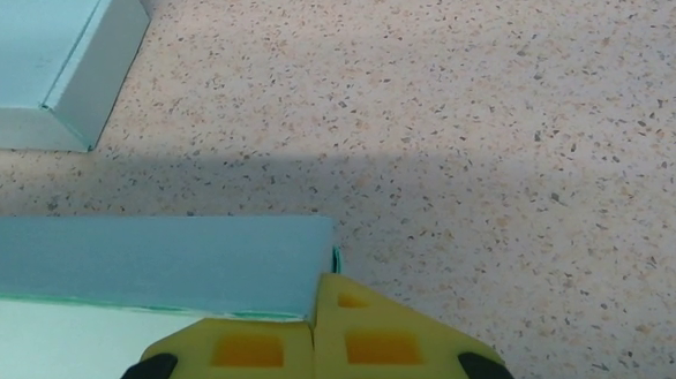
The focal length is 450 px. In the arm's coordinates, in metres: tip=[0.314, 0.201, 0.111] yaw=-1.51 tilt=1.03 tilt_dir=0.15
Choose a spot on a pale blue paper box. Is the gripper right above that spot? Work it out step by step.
Pale blue paper box: at (36, 50)
Where the gripper would land: (315, 305)
Offset right in the image ≈ -0.164 m
Offset up in the image ≈ 0.154 m
Image right, in the arm's axes = (cos(yaw), sin(yaw)) = (cos(-1.51), sin(-1.51)) = (0.061, -0.998)
Image up, in the arm's axes = (-sin(yaw), cos(yaw)) = (0.998, 0.061)
Move = offset right × image right + offset up × image up = -0.164 × (0.061, -0.998) + 0.154 × (0.998, 0.061) = (0.144, 0.173) m
Target = tip + move = (0.314, 0.201) + (0.144, 0.173) = (0.458, 0.374) m
Length of the move = √(0.144² + 0.173²) = 0.225 m
Lined up (within 0.02 m)? 0.225 ≥ 0.02, so no
